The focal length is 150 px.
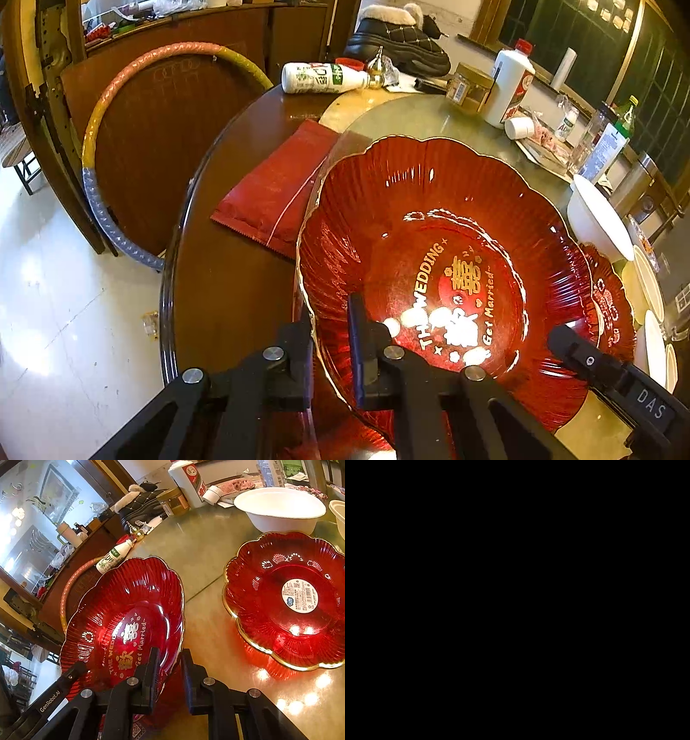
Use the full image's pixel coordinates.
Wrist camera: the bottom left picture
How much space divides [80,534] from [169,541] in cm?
105.6

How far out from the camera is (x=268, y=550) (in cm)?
14.5

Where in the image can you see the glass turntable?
[202,553]

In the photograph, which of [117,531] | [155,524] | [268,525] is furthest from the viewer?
[117,531]

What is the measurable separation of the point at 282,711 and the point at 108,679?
8.16 inches

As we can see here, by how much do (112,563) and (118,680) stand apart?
1.291ft

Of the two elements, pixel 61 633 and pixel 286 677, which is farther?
pixel 61 633

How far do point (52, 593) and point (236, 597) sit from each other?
115.2 centimetres

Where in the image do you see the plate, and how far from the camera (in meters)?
[128,611], 0.208 meters

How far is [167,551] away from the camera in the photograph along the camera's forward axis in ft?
1.133

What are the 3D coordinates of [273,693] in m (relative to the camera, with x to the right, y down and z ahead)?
(0.101, 0.090, 0.104)

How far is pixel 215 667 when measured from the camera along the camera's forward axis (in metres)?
0.153

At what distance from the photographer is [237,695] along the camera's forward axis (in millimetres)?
65

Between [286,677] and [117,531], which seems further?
[117,531]

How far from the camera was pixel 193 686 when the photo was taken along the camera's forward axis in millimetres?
71

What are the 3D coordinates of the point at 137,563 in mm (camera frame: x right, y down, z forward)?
(-46, -48, 192)

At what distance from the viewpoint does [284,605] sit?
0.393 feet

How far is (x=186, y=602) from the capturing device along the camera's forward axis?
231mm

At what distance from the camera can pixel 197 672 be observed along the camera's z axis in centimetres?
8.3
